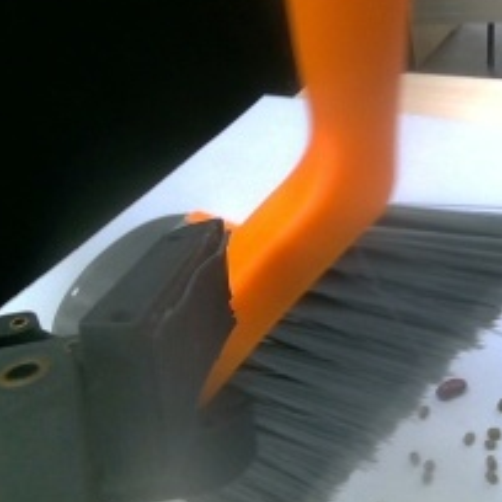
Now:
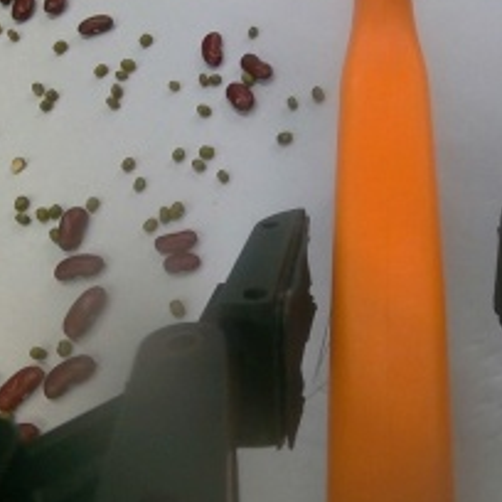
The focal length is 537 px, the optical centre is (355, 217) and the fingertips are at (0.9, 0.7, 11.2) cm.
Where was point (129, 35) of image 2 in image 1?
[485, 399]
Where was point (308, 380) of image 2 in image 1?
out of view
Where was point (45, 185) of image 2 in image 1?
out of view
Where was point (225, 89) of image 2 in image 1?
out of view
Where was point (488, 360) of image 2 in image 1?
out of view
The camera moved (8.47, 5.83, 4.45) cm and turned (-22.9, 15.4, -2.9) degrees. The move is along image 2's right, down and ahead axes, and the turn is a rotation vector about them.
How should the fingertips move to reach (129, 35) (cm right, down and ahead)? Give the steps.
Match in image 1: (485, 399)
Lens distortion: small
With the camera's turn undone = (485, 399) rotated by (22.9, -15.4, 2.9) degrees = (330, 177)
Parallax in x = 330 − 129 = 201 px
Pixels from centre = 330 − 355 = -25 px
Depth = (focal length × move right − pixels from centre × move ahead) / parallax = (537 × 8.47 − (-25) × 4.45) / 201 = (4548.39 − (-111.25)) / 201 = 4659.64 / 201 = 23.2 cm
Right of the camera = (x − centre x) × depth / focal length = (129 − 355) × 23.2 / 537 = -9.8 cm
Down from the camera = (y − centre y) × depth / focal length = (35 − 217) × 23.2 / 537 = -7.9 cm
Offset = (right, down, depth) − fingertips = (-9.8, -7.9, 23.2) − (0.9, 0.7, 11.2) = (-10.7, -8.6, 12.0) cm
Between the fingers? no
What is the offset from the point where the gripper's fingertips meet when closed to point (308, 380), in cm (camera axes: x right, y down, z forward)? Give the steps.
Match in image 1: out of view, so can't triangulate
Estimated depth ≈ 16.2 cm
Right of the camera = (x − centre x) × depth / focal length = (308 − 355) × 16.2 / 537 = -1.4 cm
Down from the camera = (y − centre y) × depth / focal length = (380 − 217) × 16.2 / 537 = 4.9 cm
Offset = (right, down, depth) − fingertips = (-1.4, 4.9, 16.2) − (0.9, 0.7, 11.2) = (-2.3, 4.2, 5.0) cm
Between the fingers? no
